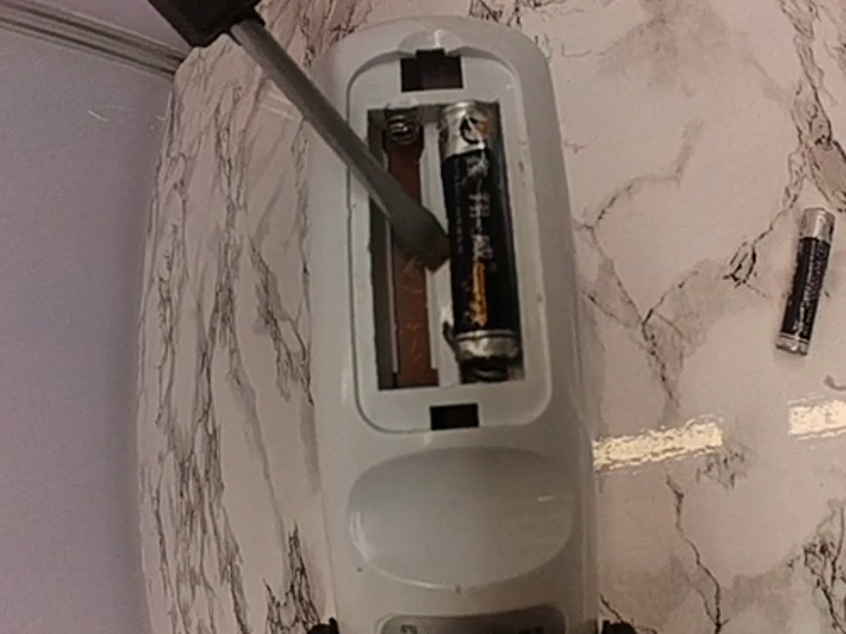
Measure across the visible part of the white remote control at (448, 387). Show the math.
True size ≈ 4.0 cm
Edges: (314, 398), (581, 377)
Apparent size = √((581 - 314)² + (398 - 377)²) = 268 px
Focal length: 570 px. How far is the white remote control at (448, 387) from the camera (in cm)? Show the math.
Depth = focal length × true size / apparent size = 570 × 4.0 / 268 = 8.5 cm
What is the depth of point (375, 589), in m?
0.079
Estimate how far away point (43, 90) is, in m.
0.518
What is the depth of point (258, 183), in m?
0.386
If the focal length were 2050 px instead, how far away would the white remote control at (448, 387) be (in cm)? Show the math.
Depth = focal length × true size / apparent size = 2050 × 4.0 / 268 = 30.6 cm
